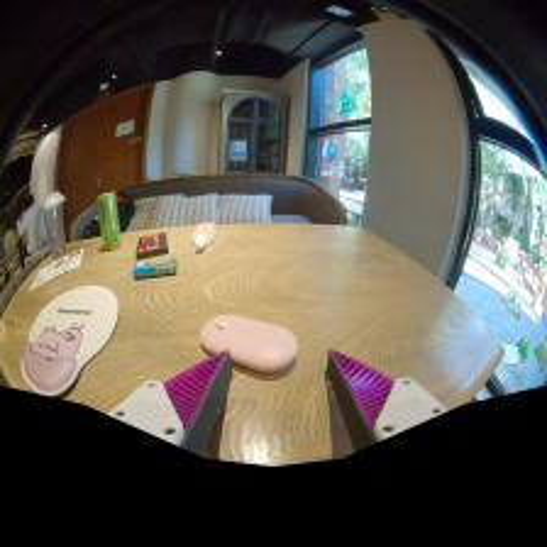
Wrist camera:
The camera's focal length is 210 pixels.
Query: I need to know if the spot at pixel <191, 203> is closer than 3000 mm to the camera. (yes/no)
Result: Yes.
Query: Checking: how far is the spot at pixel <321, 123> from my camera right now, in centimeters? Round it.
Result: 186 cm or so.
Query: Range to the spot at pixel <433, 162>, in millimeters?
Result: Roughly 661 mm from the viewpoint.
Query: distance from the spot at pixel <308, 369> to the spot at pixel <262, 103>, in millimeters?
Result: I'd say 2922 mm.
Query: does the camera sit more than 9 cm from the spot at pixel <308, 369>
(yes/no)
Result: Yes.
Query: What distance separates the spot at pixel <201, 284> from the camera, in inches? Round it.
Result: About 13 in from the camera.
